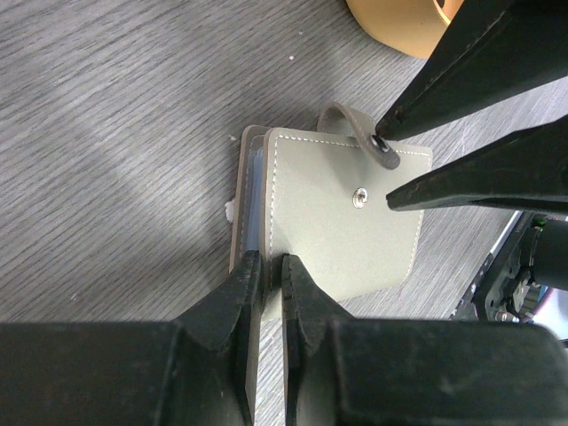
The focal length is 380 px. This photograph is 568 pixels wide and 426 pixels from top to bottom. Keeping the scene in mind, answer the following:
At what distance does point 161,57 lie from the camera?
0.125m

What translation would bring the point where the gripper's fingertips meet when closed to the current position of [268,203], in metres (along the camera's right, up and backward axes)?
(0.000, 0.022, 0.014)

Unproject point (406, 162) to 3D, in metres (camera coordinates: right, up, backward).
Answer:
(0.057, 0.024, -0.181)

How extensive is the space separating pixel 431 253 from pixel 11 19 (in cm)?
24.9

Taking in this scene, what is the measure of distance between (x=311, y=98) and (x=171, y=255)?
3.58 inches

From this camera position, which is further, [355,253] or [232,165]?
[355,253]

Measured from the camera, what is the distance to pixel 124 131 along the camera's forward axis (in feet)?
0.395

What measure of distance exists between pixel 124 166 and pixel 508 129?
0.309 metres

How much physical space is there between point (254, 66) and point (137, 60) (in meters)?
0.046

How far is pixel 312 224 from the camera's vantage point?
0.496ft

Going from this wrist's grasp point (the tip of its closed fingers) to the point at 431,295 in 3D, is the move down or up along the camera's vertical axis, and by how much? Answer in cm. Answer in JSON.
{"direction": "down", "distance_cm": 3.8}

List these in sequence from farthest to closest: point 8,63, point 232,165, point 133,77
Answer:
point 232,165, point 133,77, point 8,63

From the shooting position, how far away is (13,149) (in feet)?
0.334

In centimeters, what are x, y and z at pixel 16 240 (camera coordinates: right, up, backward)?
(-7.5, -0.8, -10.5)

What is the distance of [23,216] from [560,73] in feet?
0.545

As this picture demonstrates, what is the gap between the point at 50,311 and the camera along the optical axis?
0.113 meters

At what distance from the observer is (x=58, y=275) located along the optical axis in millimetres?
113

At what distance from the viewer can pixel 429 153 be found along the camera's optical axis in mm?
191

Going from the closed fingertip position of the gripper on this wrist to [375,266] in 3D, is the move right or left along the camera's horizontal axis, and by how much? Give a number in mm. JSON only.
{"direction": "right", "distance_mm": 50}

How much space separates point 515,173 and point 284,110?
9.4 cm

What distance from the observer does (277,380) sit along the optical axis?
181 mm

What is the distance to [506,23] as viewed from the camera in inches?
3.69

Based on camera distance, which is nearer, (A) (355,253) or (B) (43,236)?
(B) (43,236)

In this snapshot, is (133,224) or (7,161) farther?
(133,224)

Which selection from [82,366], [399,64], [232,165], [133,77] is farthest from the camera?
[399,64]

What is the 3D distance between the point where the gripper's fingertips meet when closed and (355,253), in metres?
0.044

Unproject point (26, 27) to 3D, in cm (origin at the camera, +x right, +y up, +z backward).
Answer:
(-6.9, 5.0, -10.0)
